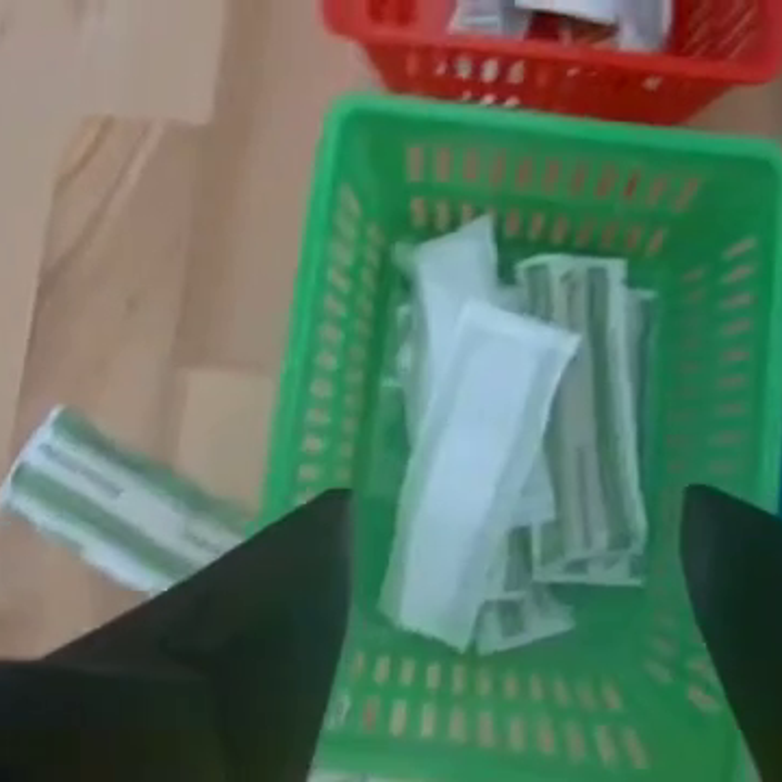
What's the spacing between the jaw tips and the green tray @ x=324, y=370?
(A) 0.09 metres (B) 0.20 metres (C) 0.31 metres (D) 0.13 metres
(A) 0.09 metres
